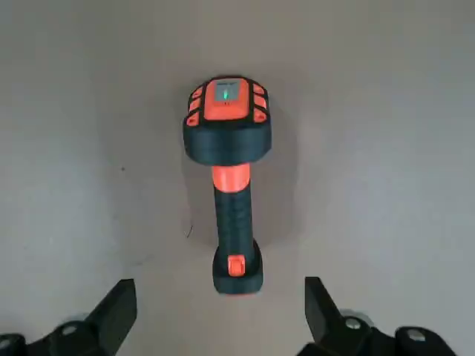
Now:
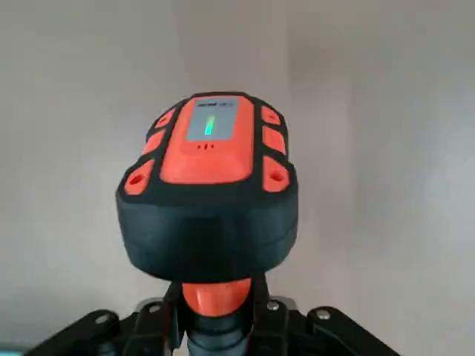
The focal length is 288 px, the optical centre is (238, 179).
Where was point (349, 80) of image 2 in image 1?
hidden
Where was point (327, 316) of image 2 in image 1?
on the gripper
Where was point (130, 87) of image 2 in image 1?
[34, 117]
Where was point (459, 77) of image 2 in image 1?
[295, 122]
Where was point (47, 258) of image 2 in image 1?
out of view
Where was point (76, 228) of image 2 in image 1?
out of view
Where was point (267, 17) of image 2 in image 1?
[156, 68]
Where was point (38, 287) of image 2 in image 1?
out of view
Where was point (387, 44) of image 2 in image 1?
hidden
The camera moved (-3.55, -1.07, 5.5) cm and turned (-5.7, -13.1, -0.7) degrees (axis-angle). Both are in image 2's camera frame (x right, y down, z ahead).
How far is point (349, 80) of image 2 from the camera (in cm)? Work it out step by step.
In image 1: hidden, so can't triangulate
Estimated depth ≈ 21.5 cm
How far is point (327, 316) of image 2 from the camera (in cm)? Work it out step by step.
In image 1: it moves with the camera, so can't triangulate
Estimated depth ≈ 9.9 cm
